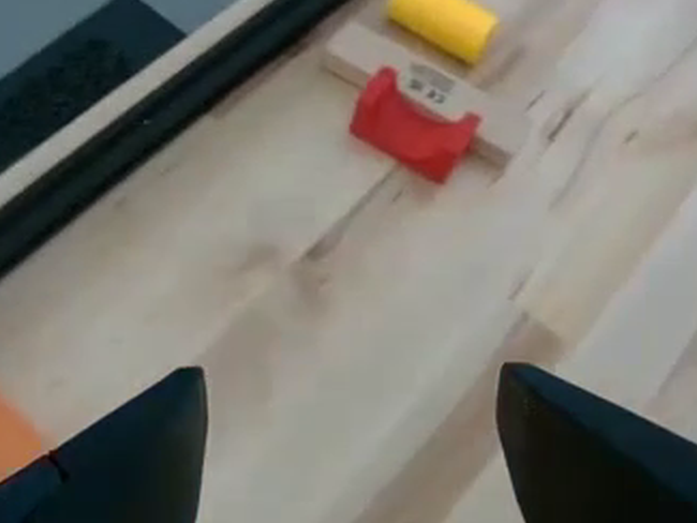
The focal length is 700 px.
What's the range from the camera to the yellow cylinder at column 440, row 16 in millimetres? Reply in plain English. Answer: The camera is 407 mm from the yellow cylinder at column 440, row 16.
What's the range from the camera to the red block at column 408, row 116 in millimetres? Reply in plain English. Answer: The camera is 382 mm from the red block at column 408, row 116.
What's the range from the camera to pixel column 361, row 67 in millimetres? Reply in plain English. Answer: The camera is 393 mm from pixel column 361, row 67.
What's the range from the camera to pixel column 537, row 84 in millimetres? Reply in plain English. Answer: The camera is 429 mm from pixel column 537, row 84.
What's the range from the camera to pixel column 378, row 63 in millimetres? Reply in plain English. Answer: The camera is 396 mm from pixel column 378, row 63.
What's the range from the camera to pixel column 251, row 238 in millimetres? Reply in plain English. Answer: The camera is 350 mm from pixel column 251, row 238.
